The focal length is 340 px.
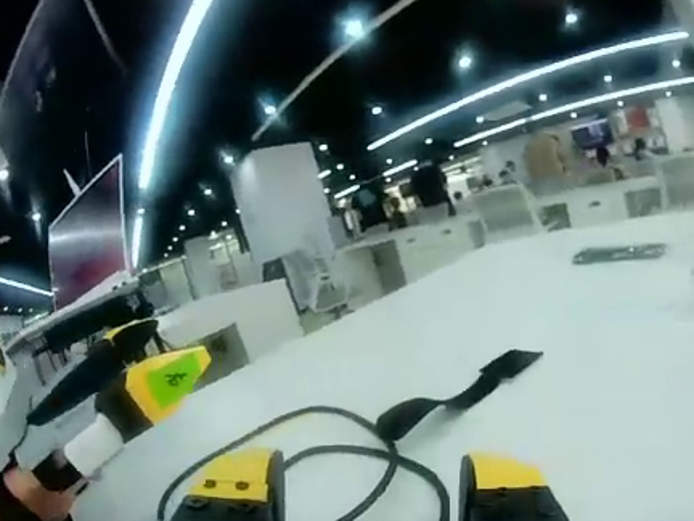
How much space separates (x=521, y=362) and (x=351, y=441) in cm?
13.7

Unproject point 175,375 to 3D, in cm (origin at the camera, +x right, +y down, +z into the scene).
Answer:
(-8.4, 5.3, 14.3)

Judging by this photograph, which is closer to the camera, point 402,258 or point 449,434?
point 449,434

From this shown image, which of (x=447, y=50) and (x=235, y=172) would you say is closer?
(x=447, y=50)

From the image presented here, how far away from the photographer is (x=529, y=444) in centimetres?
13.6

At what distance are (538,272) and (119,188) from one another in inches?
28.06

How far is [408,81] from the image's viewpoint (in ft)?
12.805

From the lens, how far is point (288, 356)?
44.5 centimetres

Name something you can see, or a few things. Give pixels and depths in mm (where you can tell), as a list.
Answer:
- black Velcro strap [474, 391]: 208 mm
- black data cable [363, 508]
- white desktop [601, 372]: 164 mm

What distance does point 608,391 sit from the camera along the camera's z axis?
0.470ft

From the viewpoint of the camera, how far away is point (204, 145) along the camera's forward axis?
3.988m

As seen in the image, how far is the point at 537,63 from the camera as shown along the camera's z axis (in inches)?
132.63

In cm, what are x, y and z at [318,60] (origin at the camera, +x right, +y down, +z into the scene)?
(-33.4, -207.7, 309.3)

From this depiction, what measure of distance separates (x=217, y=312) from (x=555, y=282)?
178.7 cm

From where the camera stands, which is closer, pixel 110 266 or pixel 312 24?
pixel 110 266

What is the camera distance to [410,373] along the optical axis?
0.906 feet

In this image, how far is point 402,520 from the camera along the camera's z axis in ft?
0.390

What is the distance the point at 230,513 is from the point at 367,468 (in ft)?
0.413
